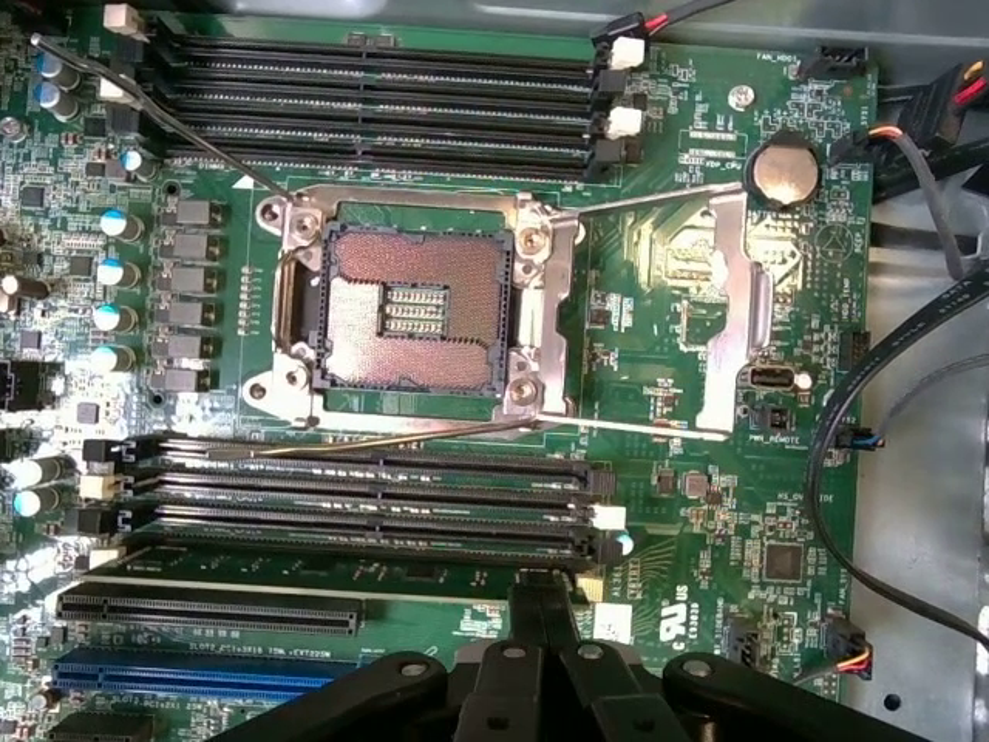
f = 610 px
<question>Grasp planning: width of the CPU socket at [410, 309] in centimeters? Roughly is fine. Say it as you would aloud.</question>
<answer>six centimetres</answer>
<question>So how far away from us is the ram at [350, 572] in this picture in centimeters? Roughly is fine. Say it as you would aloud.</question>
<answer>seventeen centimetres</answer>
